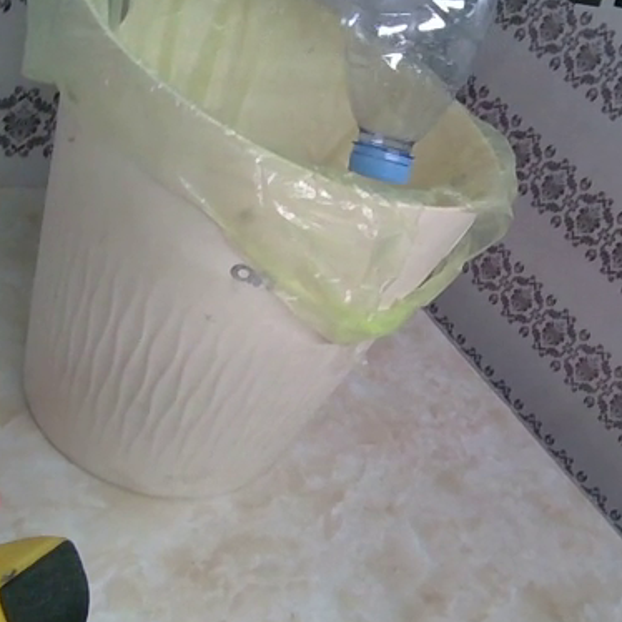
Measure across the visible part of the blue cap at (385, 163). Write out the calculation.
Real size: about 3.0 cm
Edges: (352, 154), (409, 171)
Size in the image = sqrt((409 - 352)^2 + (171 - 154)^2) = 59 px
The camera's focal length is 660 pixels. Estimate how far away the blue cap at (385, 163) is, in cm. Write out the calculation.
Distance from the camera = focal length * real size / size in the image = 660 * 3.0 / 59 = 33.6 cm
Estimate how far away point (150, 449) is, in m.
0.43
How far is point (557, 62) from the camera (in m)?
0.75
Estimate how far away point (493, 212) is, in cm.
35.5
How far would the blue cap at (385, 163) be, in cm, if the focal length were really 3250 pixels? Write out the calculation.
Distance from the camera = focal length * real size / size in the image = 3250 * 3.0 / 59 = 165.3 cm
